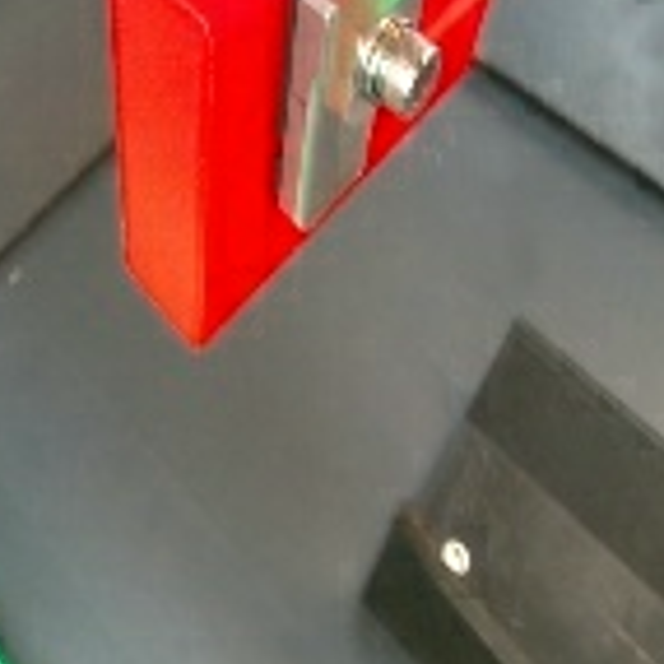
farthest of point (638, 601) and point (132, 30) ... point (638, 601)
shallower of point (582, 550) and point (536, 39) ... point (582, 550)
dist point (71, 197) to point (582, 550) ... 26.7 centimetres
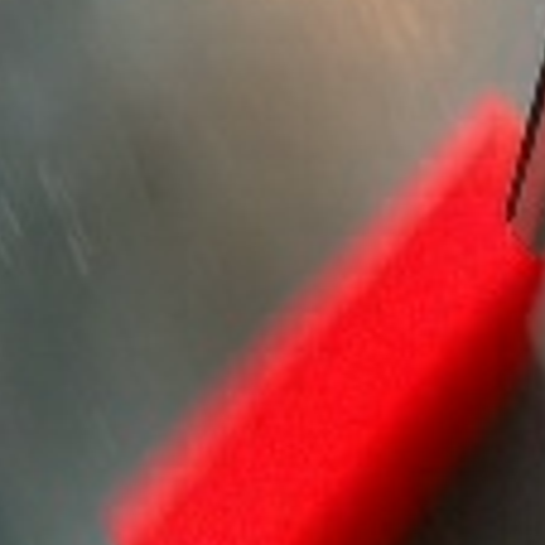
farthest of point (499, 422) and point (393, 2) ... point (393, 2)
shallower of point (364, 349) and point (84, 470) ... point (364, 349)
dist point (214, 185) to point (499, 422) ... 9.8 centimetres
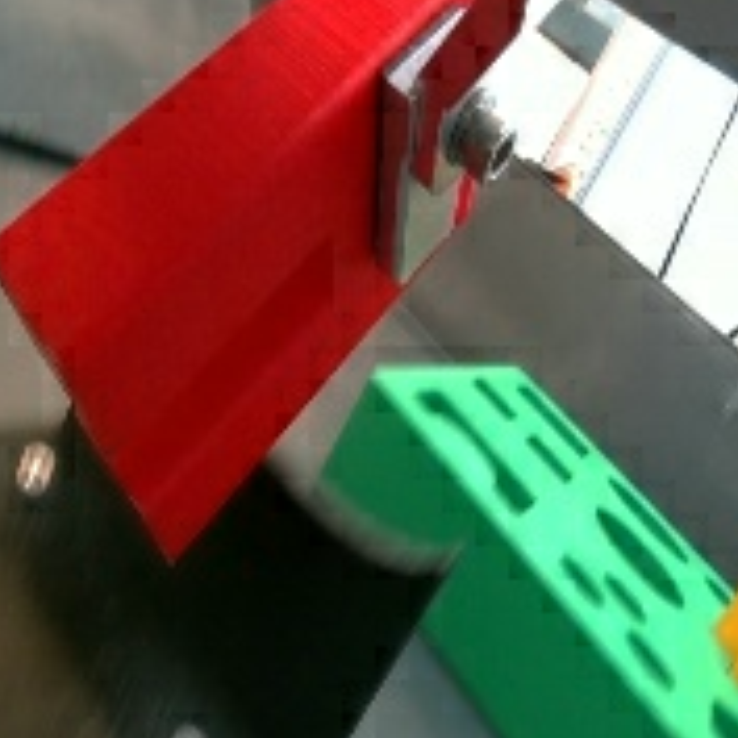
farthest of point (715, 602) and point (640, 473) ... point (640, 473)
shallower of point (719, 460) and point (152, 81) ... point (152, 81)
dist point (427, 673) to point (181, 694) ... 11.7 centimetres
